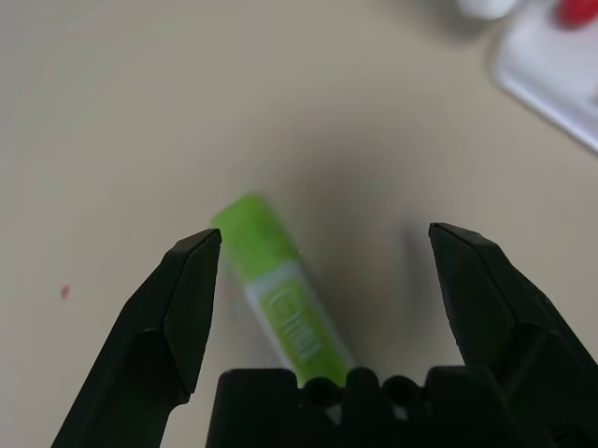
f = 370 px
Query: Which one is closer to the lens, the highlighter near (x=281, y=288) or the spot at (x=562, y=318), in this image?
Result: the spot at (x=562, y=318)
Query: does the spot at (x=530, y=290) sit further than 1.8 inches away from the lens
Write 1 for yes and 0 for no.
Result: 1
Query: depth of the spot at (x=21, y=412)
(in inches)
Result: approx. 6.8 inches
